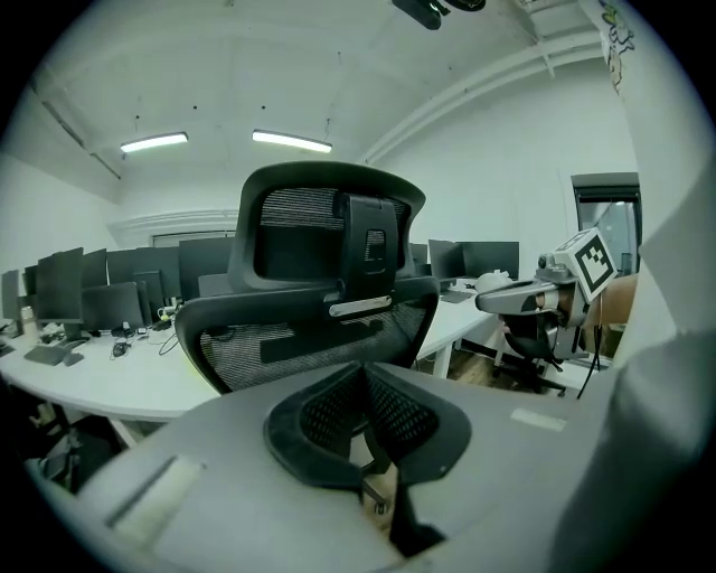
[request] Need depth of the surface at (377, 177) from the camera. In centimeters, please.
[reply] The depth is 18.9cm.
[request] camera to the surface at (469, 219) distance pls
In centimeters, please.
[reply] I'd say 156.5cm.
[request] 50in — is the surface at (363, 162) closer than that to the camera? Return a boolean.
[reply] False
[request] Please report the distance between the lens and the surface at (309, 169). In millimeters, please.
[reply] The camera is 163mm from the surface at (309, 169).
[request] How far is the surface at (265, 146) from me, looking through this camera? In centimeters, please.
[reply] The depth is 214.1cm.
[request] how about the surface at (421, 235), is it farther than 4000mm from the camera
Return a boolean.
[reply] False
